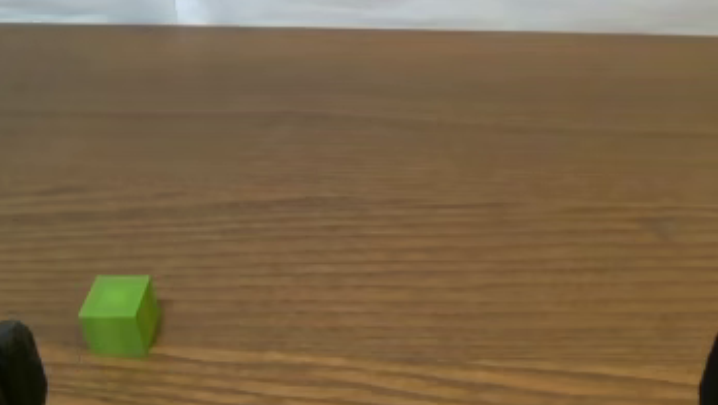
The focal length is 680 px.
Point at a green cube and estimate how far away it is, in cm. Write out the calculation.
Position in the image: (120, 308)
Opposite edges: (116, 353), (122, 277)
Size in pixels = sqrt((122 - 116)^2 + (353 - 277)^2) = 76 px
True size ≈ 3.5 cm
Distance = focal length * true size / size in pixels = 680 * 3.5 / 76 = 31.3 cm
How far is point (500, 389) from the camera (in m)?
0.298
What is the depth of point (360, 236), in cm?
39.0
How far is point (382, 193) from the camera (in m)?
0.424
